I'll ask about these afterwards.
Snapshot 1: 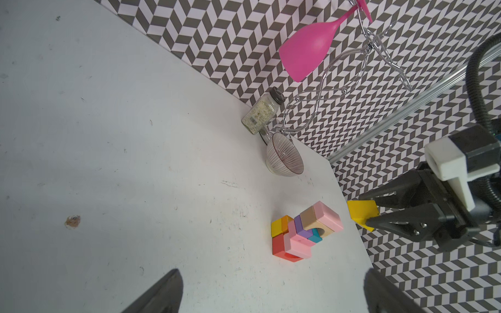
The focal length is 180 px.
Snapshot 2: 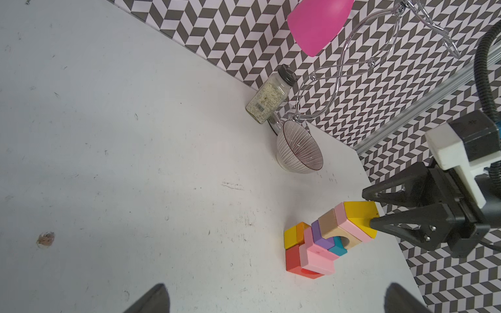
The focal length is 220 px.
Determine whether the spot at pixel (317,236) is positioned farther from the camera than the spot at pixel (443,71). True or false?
False
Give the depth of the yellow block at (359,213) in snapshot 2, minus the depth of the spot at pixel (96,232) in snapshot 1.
8.0 cm
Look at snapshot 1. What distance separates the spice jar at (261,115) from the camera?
~46.9 cm
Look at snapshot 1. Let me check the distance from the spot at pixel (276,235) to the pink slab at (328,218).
~10.7 cm
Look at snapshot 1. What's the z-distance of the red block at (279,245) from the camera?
~32.0 cm
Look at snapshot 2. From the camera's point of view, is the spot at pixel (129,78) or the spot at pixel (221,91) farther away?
The spot at pixel (221,91)
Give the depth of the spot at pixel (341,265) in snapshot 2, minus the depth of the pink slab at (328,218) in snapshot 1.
11.9 cm
